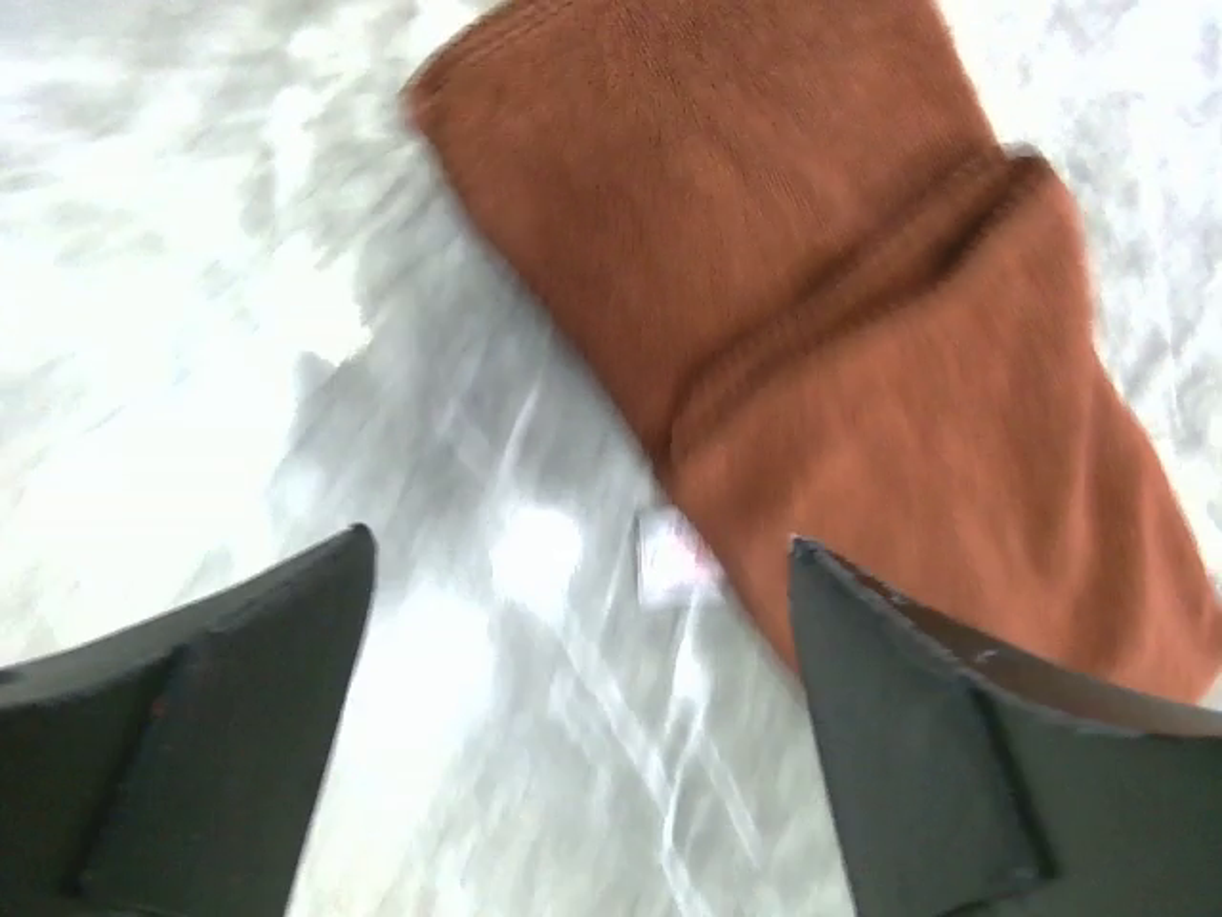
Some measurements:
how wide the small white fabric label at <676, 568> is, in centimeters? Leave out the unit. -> 2.5
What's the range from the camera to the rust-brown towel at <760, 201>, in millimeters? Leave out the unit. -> 228
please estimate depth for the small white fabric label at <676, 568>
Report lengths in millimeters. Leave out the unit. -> 246
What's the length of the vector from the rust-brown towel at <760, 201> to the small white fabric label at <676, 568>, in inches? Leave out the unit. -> 4.7
